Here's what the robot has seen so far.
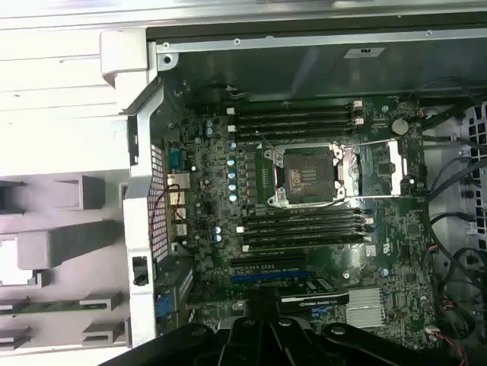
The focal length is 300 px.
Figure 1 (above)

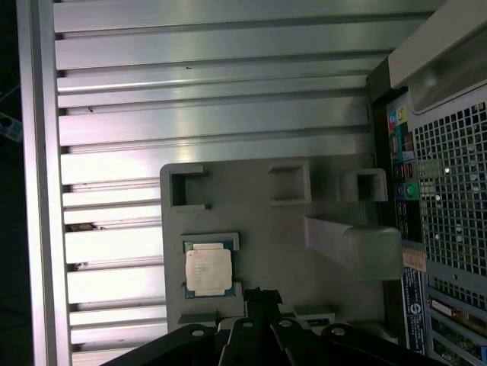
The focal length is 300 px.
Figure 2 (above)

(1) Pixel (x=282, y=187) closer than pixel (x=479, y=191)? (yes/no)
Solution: no
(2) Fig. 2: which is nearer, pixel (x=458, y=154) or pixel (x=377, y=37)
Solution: pixel (x=458, y=154)
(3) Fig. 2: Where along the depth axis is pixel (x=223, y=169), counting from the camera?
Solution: about 30.2 cm
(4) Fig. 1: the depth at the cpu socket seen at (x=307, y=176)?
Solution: about 35.9 cm
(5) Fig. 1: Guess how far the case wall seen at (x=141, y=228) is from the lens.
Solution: about 20.4 cm
